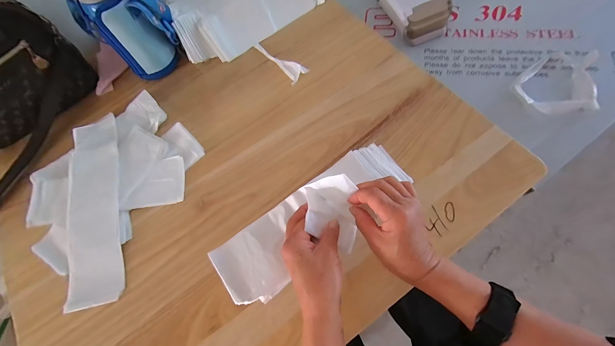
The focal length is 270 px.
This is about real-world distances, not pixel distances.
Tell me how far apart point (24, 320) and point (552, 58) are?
99.1 cm

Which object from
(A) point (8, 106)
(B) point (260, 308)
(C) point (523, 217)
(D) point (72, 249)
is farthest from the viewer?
(C) point (523, 217)

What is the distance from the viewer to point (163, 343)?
36.2 cm

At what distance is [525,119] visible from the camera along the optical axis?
1.627 feet

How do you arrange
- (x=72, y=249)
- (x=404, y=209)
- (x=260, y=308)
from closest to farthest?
1. (x=404, y=209)
2. (x=260, y=308)
3. (x=72, y=249)

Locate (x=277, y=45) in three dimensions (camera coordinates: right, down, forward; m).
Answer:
(-0.063, -0.265, 0.554)

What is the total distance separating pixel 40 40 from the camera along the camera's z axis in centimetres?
45.5

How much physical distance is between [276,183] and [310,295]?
7.97 inches

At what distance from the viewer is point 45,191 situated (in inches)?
17.78

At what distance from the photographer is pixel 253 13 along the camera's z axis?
534mm

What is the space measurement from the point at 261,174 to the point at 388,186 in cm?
21.2

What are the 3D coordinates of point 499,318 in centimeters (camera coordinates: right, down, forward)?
(17.8, 13.5, 24.7)

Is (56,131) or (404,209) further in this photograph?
(56,131)

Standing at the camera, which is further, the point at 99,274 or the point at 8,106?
the point at 8,106

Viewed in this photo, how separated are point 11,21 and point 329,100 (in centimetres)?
52.7

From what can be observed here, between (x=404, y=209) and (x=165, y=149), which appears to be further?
(x=165, y=149)

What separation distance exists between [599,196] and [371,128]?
2.911 ft

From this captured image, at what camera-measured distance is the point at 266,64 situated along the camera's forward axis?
0.528m

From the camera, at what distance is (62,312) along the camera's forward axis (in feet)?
1.233

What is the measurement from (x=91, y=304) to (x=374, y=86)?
1.824ft

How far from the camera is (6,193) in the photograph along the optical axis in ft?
1.491

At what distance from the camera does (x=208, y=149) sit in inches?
18.32

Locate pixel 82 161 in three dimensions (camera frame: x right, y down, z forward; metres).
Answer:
(-0.391, -0.019, 0.463)
